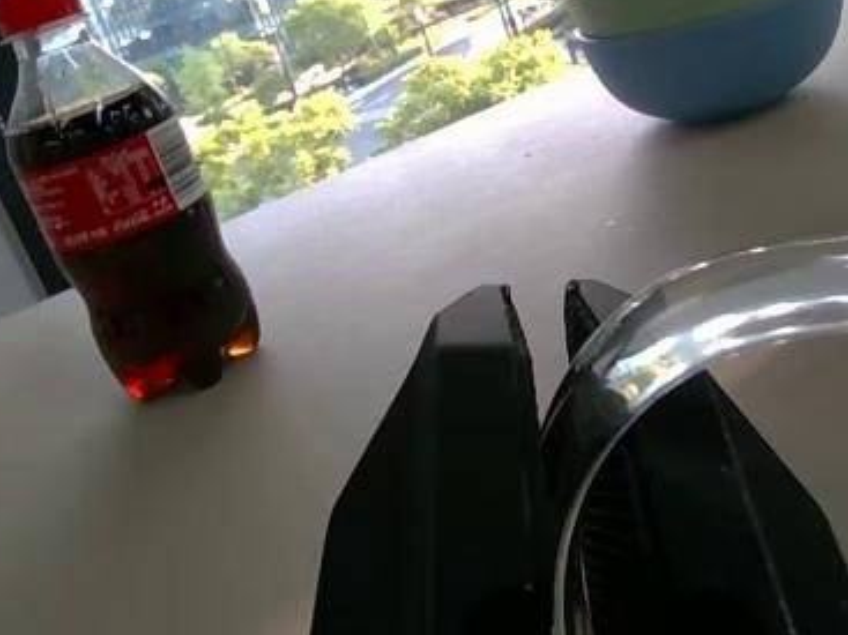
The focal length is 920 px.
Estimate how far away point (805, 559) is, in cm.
6.2
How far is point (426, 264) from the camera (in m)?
0.377
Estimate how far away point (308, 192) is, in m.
0.578
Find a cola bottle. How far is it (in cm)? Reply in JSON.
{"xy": [102, 160], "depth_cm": 29.8}
